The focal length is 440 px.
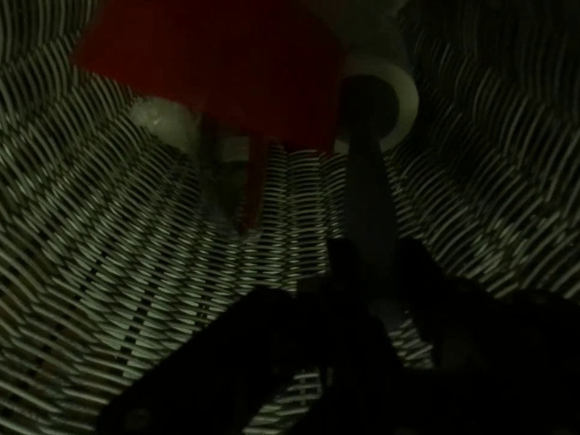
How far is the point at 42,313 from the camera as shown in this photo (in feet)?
0.666

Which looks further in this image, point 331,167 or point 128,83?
point 331,167

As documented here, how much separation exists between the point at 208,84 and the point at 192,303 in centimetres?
14.8

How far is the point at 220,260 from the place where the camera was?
0.280 m

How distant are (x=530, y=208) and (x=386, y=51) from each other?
4.00 inches

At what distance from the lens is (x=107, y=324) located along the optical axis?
22.3 cm

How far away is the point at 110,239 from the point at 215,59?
14.3cm

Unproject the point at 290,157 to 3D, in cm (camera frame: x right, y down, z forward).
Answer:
(0.1, -4.7, 34.6)

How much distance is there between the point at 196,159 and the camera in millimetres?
259

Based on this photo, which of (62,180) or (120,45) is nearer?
(120,45)

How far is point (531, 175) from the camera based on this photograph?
185 mm

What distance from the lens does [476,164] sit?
22.0 centimetres

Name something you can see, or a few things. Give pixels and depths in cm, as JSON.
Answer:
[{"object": "lint roller", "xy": [369, 187], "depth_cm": 17.7}]

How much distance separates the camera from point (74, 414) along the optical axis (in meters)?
0.194

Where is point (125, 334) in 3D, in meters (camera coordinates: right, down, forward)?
(-0.084, 0.060, 0.227)

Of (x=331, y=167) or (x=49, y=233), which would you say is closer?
(x=49, y=233)

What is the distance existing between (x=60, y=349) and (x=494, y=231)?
20.4 cm

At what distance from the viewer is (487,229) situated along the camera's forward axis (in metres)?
0.205
